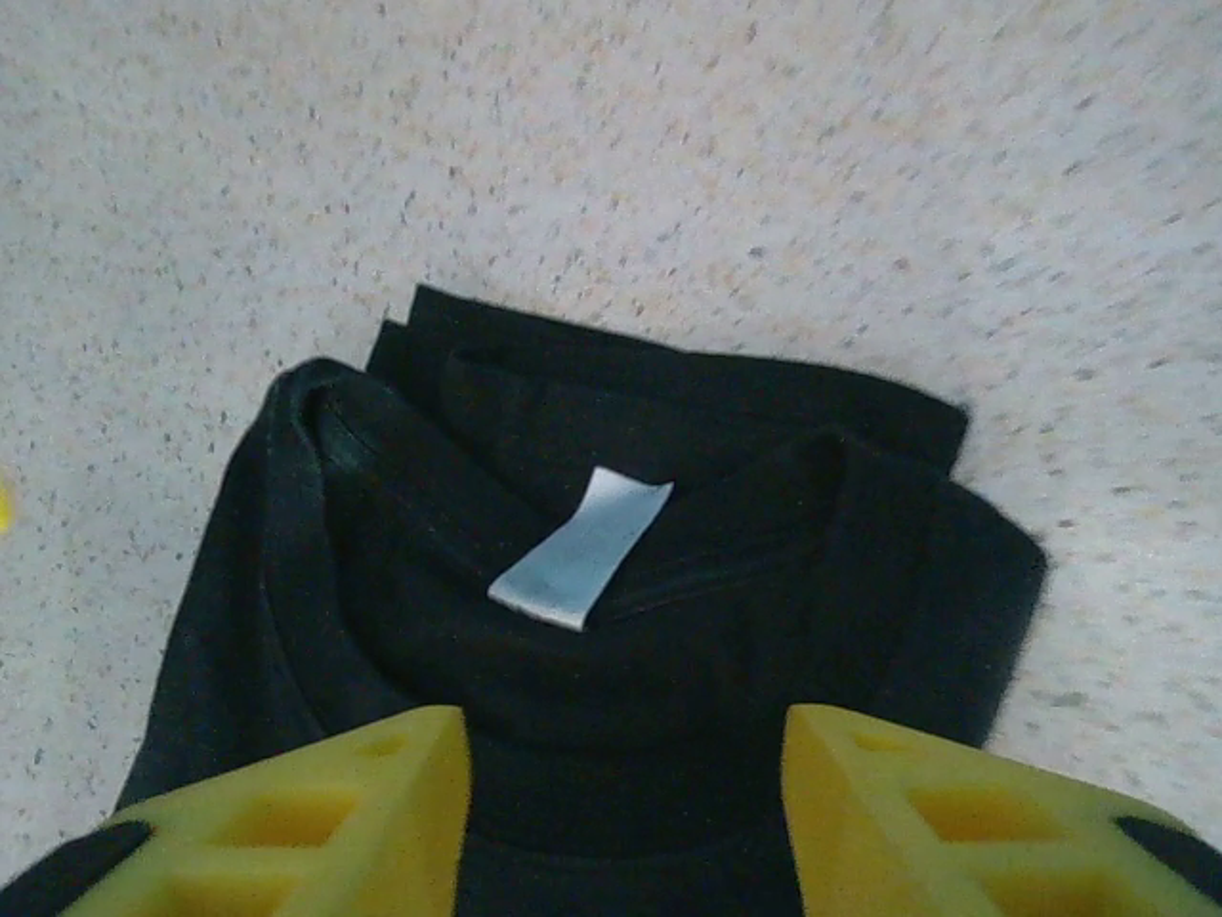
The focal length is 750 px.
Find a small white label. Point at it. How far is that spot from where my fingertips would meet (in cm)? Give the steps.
Where the fingertips would meet: at (625, 744), depth ≈ 9.3 cm
Small white label: at (562, 577), depth ≈ 18.5 cm
Ahead = object depth − fingertip depth = 18.5 − 9.3 = 9.2 cm
Right of the fingertips ≈ -1.4 cm
Down from the fingertips ≈ -0.7 cm
Total distance = √(ahead² + right² + down²) = √(9.2² + (-1.4)² + (-0.7)²) = 9.3 cm
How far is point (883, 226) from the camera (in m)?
0.205
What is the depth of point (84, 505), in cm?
28.4
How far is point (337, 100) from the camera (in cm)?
27.7
